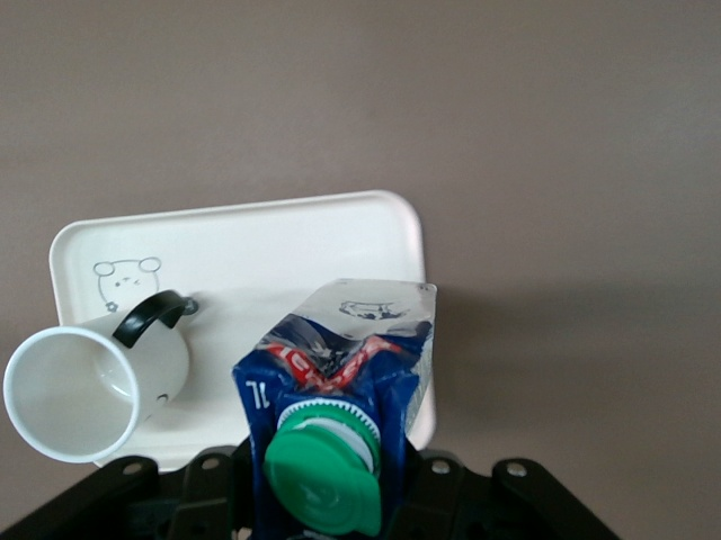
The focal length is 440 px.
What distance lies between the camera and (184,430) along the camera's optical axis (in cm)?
38.1

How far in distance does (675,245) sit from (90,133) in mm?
482

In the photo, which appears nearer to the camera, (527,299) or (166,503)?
(166,503)

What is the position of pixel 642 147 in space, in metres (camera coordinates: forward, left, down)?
(0.332, -0.215, -0.095)

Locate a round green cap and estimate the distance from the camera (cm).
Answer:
[338,417], 10.6 cm

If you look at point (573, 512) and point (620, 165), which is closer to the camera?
point (573, 512)

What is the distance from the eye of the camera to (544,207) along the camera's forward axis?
1.121 ft

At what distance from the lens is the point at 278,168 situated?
35.3cm

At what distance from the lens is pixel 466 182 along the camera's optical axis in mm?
344

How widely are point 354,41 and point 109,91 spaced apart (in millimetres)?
205

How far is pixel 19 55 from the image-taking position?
0.359 m

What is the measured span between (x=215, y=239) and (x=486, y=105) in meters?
0.241

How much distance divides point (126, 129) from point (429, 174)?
25.2cm

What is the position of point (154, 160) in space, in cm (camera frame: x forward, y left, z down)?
(35.9, 17.3, -9.3)

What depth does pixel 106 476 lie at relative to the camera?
10.6 cm

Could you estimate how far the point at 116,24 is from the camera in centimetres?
35.1

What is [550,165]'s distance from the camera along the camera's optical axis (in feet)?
1.109

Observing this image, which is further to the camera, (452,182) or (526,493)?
(452,182)
